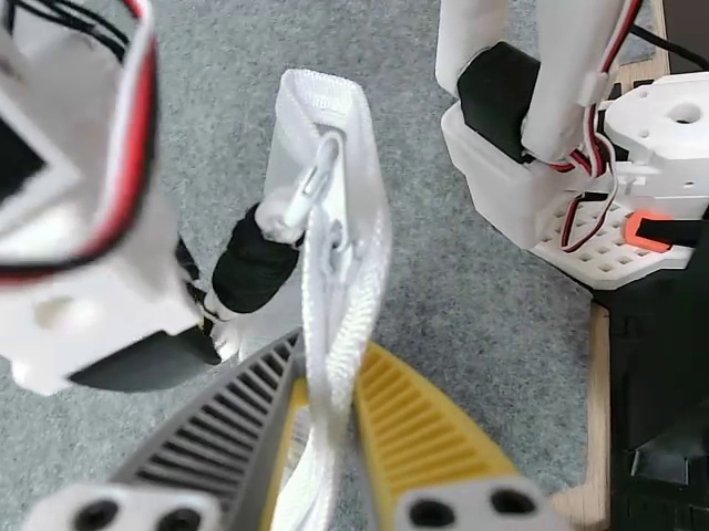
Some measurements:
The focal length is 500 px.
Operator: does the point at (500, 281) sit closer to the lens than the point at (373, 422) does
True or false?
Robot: false
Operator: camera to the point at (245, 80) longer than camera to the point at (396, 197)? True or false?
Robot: true
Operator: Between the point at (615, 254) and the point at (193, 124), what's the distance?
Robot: around 33.2 centimeters
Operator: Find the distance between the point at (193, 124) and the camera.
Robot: around 42.4 centimeters
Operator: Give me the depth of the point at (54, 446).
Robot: around 35.6 centimeters
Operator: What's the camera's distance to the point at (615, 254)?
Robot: around 24.6 centimeters
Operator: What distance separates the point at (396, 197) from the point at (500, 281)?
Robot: around 8.6 centimeters
